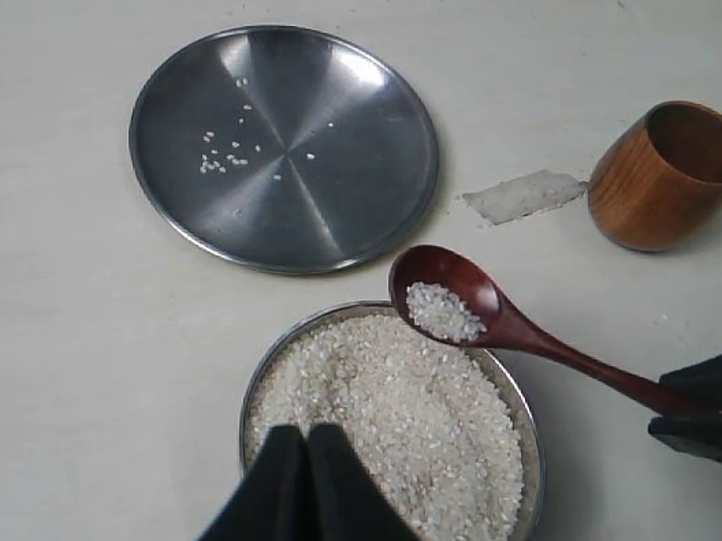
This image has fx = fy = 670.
The lateral move that lines the hand up with the flat steel plate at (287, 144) is 0.008 meters to the left.
Right now, the cup is 0.361 meters from the gripper tips.
In the wrist camera image, the vertical offset of the flat steel plate from the gripper's pointing line is 0.009 meters up.
Comparing the wooden spoon with the steel bowl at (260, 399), the fingertips are nearer to the steel bowl.
